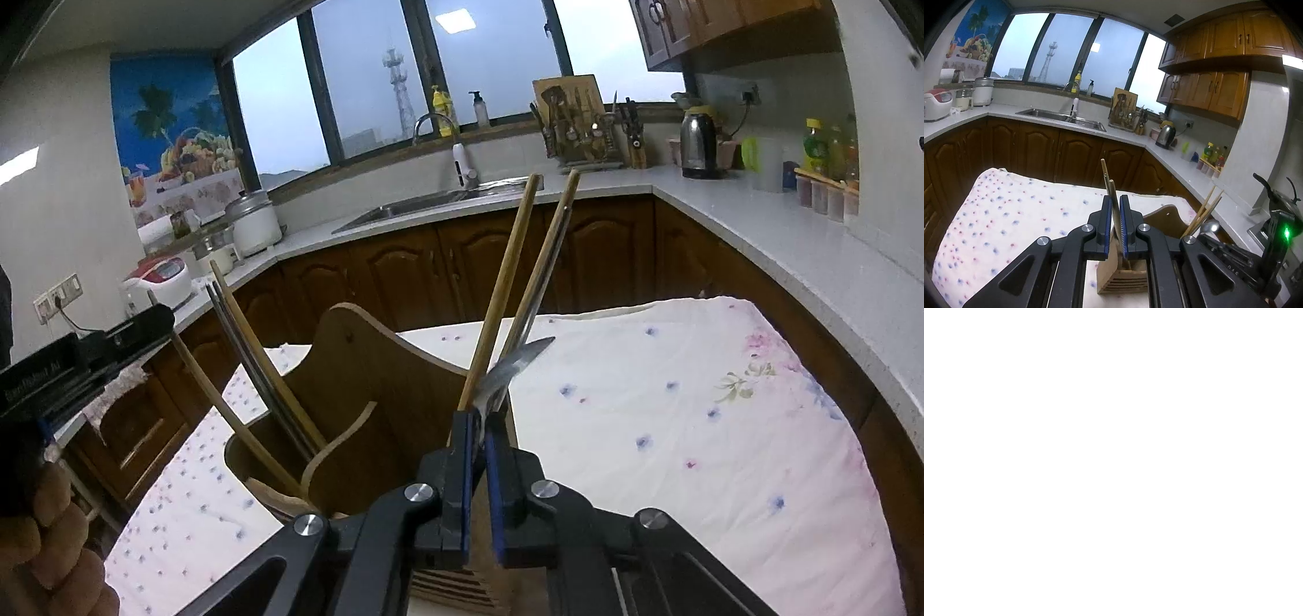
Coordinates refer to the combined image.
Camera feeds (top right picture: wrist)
(1) Which one is deeper in the image, the surface at (x=1224, y=256) or the floral cloth located at (x=1006, y=220)?
Solution: The floral cloth located at (x=1006, y=220)
(2) Depth to the surface at (x=1060, y=114), please. (Unit: inches)
Solution: 54.6 inches
(3) depth from camera for the surface at (x=1020, y=222)
(Unit: inches)
Solution: 9.8 inches
(4) Give me the direct distance from the surface at (x=1224, y=256) to the floral cloth located at (x=1006, y=220). (Unit: inches)
Solution: 15.6 inches
(5) Quick one: depth of the surface at (x=1182, y=158), in inches?
Solution: 47.0 inches
